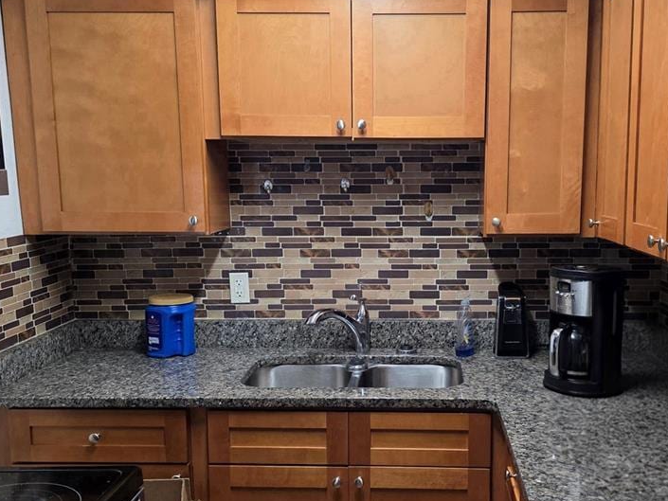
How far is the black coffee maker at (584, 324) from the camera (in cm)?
187.7
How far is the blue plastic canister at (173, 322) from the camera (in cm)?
234.0
